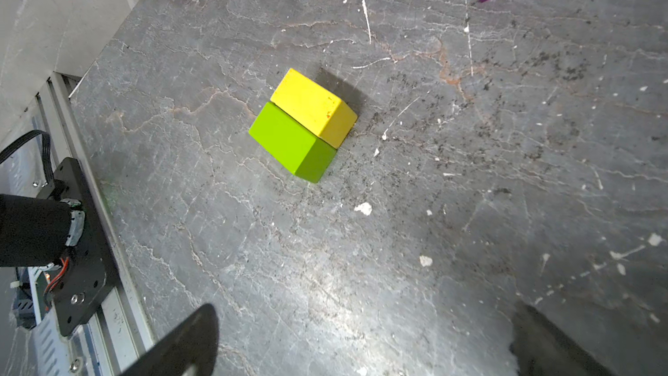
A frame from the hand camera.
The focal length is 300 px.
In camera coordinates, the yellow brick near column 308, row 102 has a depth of 22 centimetres.
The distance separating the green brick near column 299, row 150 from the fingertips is 13 centimetres.
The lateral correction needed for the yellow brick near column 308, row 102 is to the left.
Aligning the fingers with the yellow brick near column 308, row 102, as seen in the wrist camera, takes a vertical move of 2 centimetres up.
